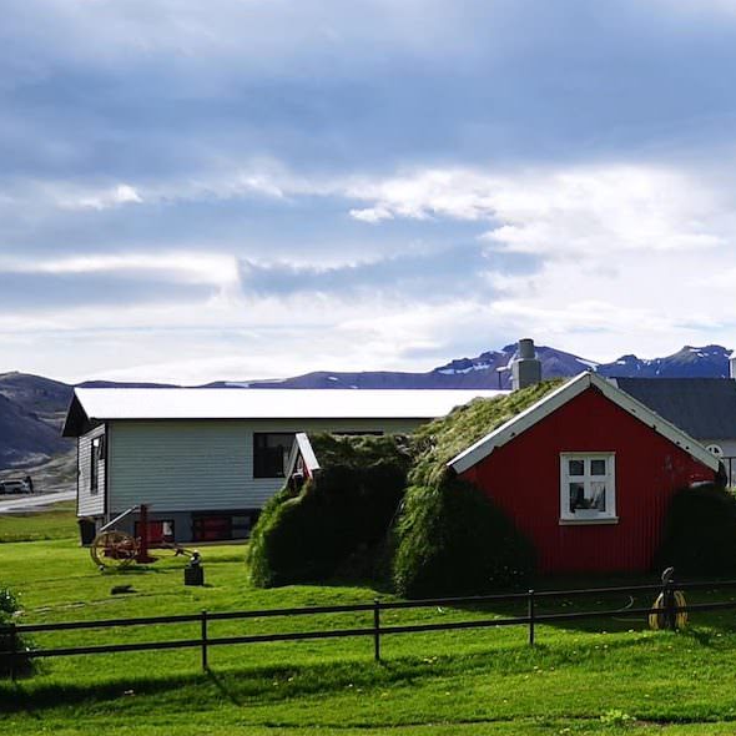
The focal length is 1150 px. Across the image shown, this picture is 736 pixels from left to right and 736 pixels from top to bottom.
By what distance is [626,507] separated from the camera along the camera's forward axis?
1023 inches

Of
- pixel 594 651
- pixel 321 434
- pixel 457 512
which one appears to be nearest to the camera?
pixel 594 651

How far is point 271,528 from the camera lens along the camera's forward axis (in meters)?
26.8

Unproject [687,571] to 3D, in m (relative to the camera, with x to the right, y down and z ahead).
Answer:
(6.84, 4.37, 24.80)

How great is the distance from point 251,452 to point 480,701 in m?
32.3

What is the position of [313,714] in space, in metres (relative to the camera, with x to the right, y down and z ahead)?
(-0.68, 4.34, 14.47)

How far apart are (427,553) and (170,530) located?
23267mm

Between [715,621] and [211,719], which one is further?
[715,621]

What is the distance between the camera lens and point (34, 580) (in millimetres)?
30296

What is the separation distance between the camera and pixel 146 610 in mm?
22559

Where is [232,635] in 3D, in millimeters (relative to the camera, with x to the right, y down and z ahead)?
(-2255, 4459, 19221)

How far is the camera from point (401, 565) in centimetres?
2344

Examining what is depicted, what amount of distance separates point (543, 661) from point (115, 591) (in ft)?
41.2

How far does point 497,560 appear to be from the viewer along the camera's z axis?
23.4m

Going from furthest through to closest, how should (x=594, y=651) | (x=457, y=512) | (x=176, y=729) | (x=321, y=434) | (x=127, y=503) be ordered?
(x=127, y=503)
(x=321, y=434)
(x=457, y=512)
(x=594, y=651)
(x=176, y=729)

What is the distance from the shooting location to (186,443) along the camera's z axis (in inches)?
1798

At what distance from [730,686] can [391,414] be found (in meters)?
33.1

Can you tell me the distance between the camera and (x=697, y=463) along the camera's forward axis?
1040 inches

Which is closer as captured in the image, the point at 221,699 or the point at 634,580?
the point at 221,699

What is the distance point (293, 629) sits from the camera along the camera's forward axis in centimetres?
2006

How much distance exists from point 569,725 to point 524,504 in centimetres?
1180

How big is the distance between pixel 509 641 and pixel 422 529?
597 cm

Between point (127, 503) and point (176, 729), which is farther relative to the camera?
point (127, 503)
